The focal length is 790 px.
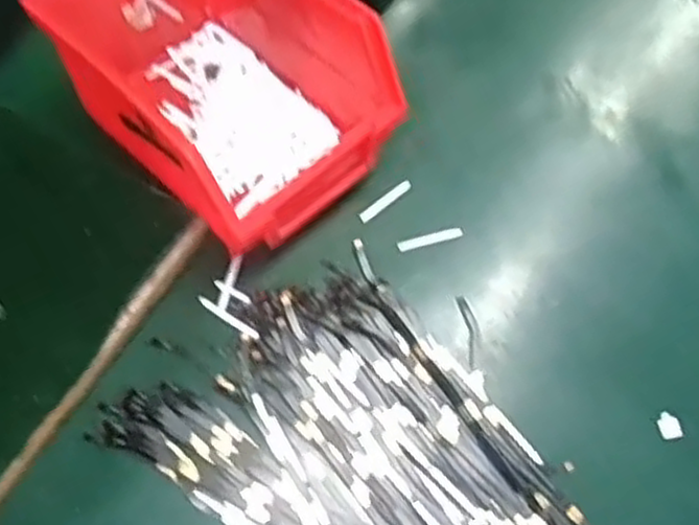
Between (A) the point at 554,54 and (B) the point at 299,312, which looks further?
(A) the point at 554,54

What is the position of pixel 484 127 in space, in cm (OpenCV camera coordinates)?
(6.9, -6.9, 44.3)

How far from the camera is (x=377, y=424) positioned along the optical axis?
0.342 meters

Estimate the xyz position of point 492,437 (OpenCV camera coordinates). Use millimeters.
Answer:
(62, 78, 346)

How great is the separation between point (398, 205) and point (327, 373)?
0.100 metres

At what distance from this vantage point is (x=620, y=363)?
370 mm

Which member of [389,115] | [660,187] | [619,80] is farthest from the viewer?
[619,80]

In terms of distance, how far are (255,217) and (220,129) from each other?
8.2cm

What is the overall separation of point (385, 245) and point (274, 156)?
2.77 inches

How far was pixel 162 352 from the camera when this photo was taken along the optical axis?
35.1 centimetres

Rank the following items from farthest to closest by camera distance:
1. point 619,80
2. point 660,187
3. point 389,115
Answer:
point 619,80 → point 660,187 → point 389,115

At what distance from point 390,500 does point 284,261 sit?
0.410 feet

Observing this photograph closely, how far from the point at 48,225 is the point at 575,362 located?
0.842 ft

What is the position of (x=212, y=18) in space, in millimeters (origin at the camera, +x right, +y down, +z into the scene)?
(-75, -127, 438)

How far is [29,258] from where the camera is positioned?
36.3 centimetres

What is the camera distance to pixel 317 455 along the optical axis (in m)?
0.334

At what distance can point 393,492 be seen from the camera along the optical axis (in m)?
0.329

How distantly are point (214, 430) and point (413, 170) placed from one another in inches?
6.66

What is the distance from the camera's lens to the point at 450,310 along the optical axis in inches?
14.89

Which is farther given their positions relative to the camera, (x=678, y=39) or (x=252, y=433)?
(x=678, y=39)

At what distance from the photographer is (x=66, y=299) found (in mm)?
362

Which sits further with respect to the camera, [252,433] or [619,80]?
[619,80]

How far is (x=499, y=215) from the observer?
0.404 m
